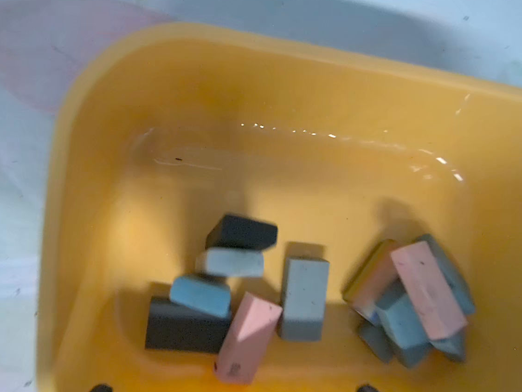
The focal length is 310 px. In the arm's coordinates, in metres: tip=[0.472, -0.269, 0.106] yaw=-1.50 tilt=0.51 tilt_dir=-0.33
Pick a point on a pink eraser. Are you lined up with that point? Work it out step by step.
Pink eraser: pixel (247, 340)
Spot straight below the gripper: (209, 307)
Error right in the picture ≈ 0.020 m
Error up in the picture ≈ -0.016 m
Picture right, in the arm's axes = (cos(yaw), sin(yaw)) = (cos(-1.50), sin(-1.50)) = (0.071, -0.997)
Picture up, in the arm's axes = (-sin(yaw), cos(yaw)) = (0.997, 0.071)
Move = error right * picture right + error up * picture up = 0.020 * (0.071, -0.997) + (-0.016) * (0.997, 0.071) = (-0.015, -0.021) m
Target = tip + move = (0.472, -0.269) + (-0.015, -0.021) = (0.457, -0.290) m
Length of the move = sqrt((-0.015)^2 + (-0.021)^2) = 0.026 m
Lined up (within 0.02 m)? 0.026 >= 0.02, so no
